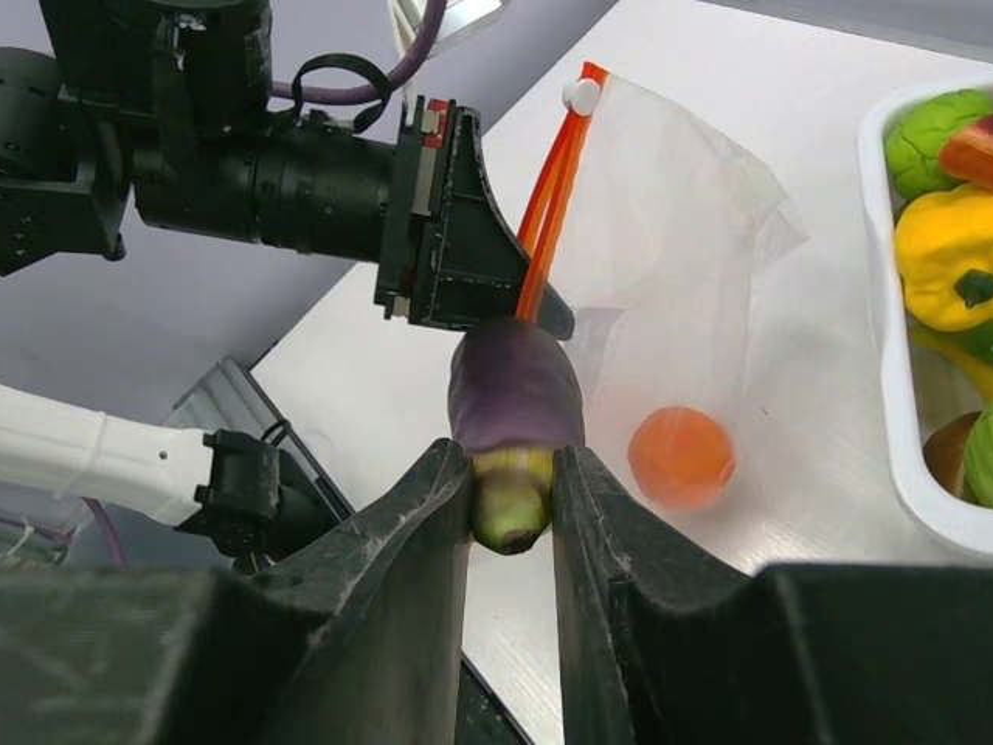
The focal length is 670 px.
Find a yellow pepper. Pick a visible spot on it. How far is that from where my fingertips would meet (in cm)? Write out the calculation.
Where the fingertips would meet: pixel (512, 452), depth ≈ 14.9 cm
Yellow pepper: pixel (970, 259), depth ≈ 36.0 cm
Ahead = object depth - fingertip depth = 36.0 - 14.9 = 21.1 cm
Right of the fingertips ≈ 24.5 cm
Down from the fingertips ≈ -7.8 cm
Total distance = sqrt(ahead^2 + right^2 + down^2) = sqrt(21.1^2 + 24.5^2 + (-7.8)^2) = 33.3 cm
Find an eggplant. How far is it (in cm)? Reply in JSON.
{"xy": [512, 388], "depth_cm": 16.1}
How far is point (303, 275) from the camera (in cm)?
84.0
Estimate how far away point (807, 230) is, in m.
0.594
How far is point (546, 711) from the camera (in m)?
0.490
